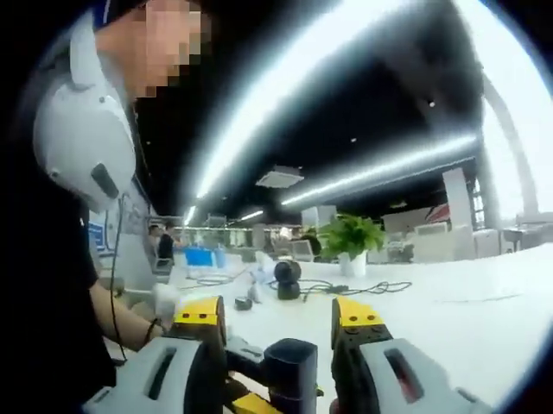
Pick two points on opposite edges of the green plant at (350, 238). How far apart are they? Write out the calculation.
Actual size ≈ 18.7 cm
Edges: (349, 254), (353, 215)
Size in the image = √((353 - 349)² + (254 - 215)²) = 39 px
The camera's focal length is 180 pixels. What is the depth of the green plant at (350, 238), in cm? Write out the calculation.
Depth = focal length × actual size / size in the image = 180 × 18.7 / 39 = 86.3 cm
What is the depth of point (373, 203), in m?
4.687
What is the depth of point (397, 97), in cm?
172.9
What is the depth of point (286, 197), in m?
5.180
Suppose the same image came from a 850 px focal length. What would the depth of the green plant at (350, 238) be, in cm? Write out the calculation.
Depth = focal length × actual size / size in the image = 850 × 18.7 / 39 = 407.6 cm
